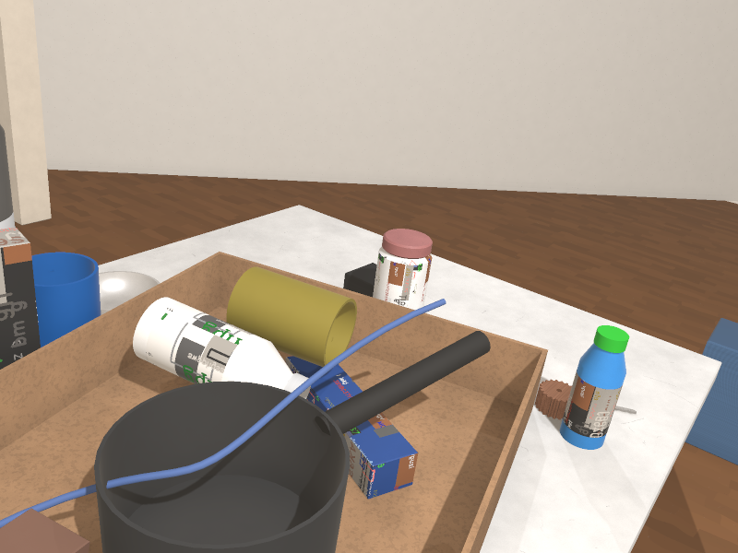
Operator: Between pixel <10, 116> and pixel <208, 353>, which is nearer the lens?
Robot: Pixel <208, 353>
Operator: Between the bottle at <208, 348> and pixel <616, 312>, which is nearer the lens?
Robot: The bottle at <208, 348>
Operator: Between the bottle at <208, 348> and pixel <8, 474>, how far is it?
Robot: 18.6 cm
Operator: If I'm looking through this camera, how far away is the pot at <250, 476>?
Robot: 57.8 cm
Operator: Need the farther of pixel <249, 303> and pixel <8, 474> from the camera.
Robot: Pixel <249, 303>
